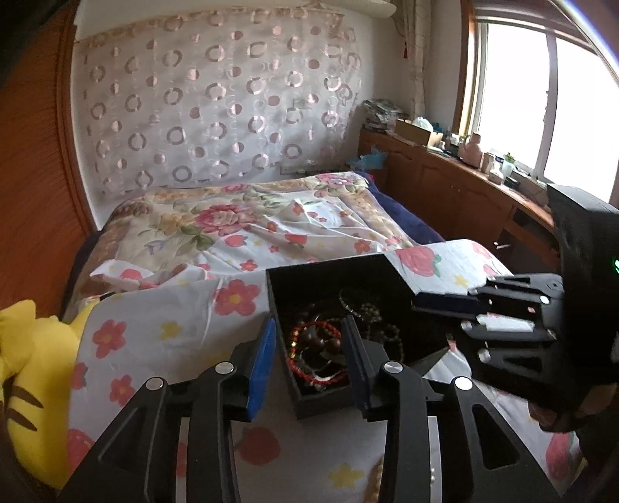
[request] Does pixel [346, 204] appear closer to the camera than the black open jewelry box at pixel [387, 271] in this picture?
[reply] No
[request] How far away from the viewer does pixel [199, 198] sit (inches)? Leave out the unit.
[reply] 41.0
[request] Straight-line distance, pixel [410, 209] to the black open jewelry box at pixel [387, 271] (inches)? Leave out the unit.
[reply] 63.8
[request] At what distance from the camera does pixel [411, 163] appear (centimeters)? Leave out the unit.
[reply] 151.6
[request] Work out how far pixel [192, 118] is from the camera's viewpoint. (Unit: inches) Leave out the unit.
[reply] 53.1
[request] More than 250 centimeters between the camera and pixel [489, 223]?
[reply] No
